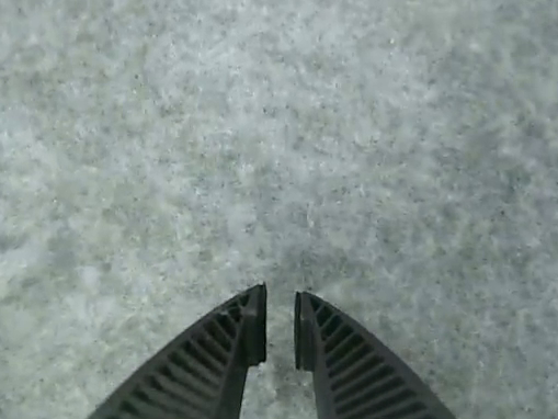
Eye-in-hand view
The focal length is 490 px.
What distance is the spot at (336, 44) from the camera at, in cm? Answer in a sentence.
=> From the viewpoint of this photo, the spot at (336, 44) is 15.9 cm away.
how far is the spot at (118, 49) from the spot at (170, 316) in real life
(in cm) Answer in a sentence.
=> Measured point to point, the spot at (170, 316) and the spot at (118, 49) are 8.5 cm apart.
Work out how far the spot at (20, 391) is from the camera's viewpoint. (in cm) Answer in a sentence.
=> From the lens, the spot at (20, 391) is about 14.9 cm away.
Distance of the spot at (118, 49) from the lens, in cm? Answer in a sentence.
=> The depth of the spot at (118, 49) is 16.2 cm.
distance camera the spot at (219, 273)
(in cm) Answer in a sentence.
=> The depth of the spot at (219, 273) is 15.1 cm.
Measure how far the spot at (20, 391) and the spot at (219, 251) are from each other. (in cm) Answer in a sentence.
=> From the spot at (20, 391) to the spot at (219, 251) it is 7.0 cm.
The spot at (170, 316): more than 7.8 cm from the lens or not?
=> Yes.
